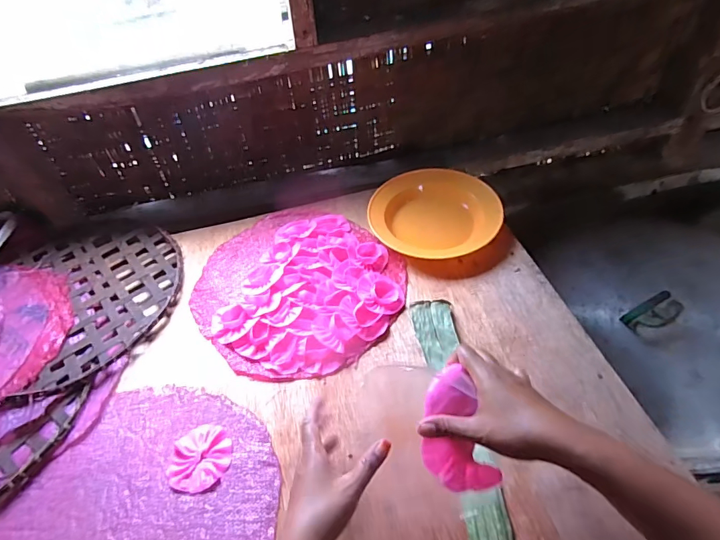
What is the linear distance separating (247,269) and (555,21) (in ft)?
2.408

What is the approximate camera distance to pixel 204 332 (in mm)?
652

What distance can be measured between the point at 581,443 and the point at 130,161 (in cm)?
90.1

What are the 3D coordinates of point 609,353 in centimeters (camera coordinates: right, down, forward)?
(42.1, 14.2, 77.4)

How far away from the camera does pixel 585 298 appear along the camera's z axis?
816mm

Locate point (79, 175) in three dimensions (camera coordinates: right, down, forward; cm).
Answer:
(-58.9, -19.7, 86.7)

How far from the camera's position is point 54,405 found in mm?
559

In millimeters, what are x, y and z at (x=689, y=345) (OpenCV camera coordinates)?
(512, 118, 722)

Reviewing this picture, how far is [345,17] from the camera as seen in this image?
768 millimetres

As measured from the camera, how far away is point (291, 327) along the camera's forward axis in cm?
63.5

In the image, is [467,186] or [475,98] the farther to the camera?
[475,98]

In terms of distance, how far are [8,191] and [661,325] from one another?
1.234 m

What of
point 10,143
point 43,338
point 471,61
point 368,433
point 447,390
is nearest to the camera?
point 447,390

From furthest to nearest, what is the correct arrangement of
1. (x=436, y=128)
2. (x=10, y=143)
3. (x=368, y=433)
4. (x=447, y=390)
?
(x=436, y=128) > (x=10, y=143) > (x=368, y=433) > (x=447, y=390)

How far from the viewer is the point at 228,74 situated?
0.722 metres

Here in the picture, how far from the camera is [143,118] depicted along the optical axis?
812 millimetres

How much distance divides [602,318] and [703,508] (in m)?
0.496

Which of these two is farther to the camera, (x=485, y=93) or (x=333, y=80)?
(x=485, y=93)

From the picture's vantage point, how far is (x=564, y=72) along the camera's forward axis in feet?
3.171

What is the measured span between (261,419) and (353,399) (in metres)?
0.123

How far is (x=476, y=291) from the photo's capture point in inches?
27.00

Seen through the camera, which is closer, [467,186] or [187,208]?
[467,186]

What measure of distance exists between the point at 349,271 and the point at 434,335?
170 mm
